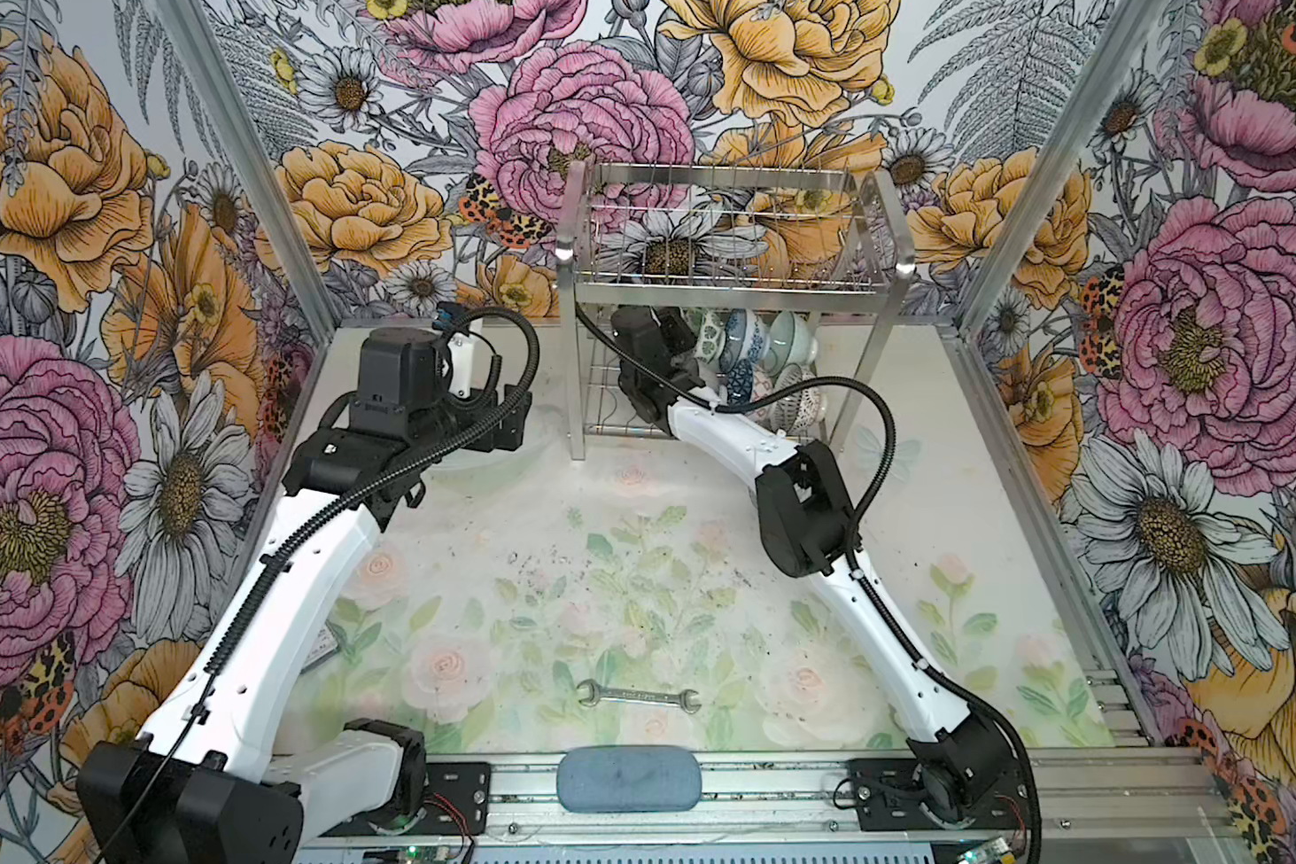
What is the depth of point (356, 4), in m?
0.849
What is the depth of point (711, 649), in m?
0.862
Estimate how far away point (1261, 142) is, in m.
0.714
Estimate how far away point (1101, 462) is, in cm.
95.2
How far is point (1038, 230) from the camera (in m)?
1.080
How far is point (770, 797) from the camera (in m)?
0.769
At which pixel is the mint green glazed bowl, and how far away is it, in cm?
(790, 339), 105.1 cm
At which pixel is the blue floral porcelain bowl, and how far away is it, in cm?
(756, 330), 105.3 cm
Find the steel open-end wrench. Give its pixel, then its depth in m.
(597, 691), 0.823 m
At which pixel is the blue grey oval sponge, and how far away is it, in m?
(589, 780), 0.745 m
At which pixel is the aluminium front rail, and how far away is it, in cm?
(1087, 795), 78.3 cm
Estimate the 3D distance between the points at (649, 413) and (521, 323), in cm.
30.8
